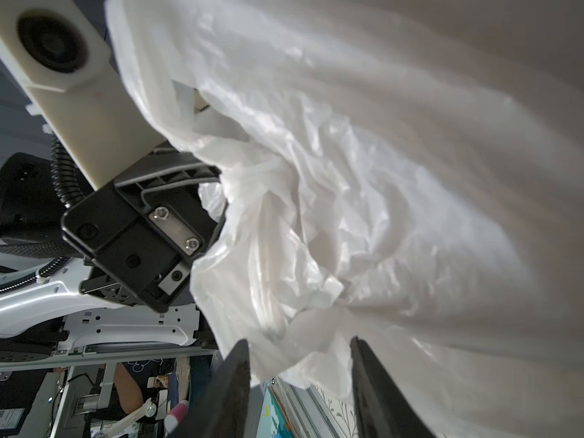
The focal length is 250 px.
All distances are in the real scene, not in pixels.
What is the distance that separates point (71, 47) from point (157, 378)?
1111 mm

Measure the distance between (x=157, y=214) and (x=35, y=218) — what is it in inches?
4.10

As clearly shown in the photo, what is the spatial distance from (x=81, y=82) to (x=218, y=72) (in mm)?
116

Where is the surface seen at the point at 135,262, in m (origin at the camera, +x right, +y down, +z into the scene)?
(-0.088, 0.023, 0.144)

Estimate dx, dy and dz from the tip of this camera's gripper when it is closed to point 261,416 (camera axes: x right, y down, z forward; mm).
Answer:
(-60, 304, 384)

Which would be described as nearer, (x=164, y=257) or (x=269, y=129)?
(x=269, y=129)

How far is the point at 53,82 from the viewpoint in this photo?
0.12 meters

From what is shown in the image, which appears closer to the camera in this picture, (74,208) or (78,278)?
(74,208)

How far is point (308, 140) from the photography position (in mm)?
65

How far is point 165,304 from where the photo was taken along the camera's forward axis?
15.1cm

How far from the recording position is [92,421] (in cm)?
82.4

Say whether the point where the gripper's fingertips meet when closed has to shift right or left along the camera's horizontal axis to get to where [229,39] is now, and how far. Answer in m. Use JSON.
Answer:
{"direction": "left", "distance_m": 0.018}

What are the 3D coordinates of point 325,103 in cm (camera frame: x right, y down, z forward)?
(0.8, -2.7, 6.1)

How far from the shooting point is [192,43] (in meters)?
0.06

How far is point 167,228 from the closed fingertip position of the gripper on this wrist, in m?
0.10

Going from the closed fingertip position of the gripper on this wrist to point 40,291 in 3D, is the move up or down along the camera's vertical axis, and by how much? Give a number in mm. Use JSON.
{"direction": "down", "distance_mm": 24}

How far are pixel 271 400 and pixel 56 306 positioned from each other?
0.35 meters

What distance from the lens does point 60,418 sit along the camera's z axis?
0.73m

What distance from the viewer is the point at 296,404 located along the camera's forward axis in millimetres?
404

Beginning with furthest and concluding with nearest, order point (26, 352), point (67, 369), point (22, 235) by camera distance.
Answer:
point (67, 369) > point (26, 352) > point (22, 235)

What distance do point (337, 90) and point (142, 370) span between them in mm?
1165

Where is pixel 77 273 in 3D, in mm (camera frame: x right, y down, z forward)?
(-224, 54, 269)

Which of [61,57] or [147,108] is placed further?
[61,57]

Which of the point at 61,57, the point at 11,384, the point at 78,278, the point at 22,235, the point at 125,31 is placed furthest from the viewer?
the point at 11,384

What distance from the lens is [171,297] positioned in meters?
0.15

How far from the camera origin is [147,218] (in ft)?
0.45

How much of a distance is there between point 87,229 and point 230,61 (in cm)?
11.8
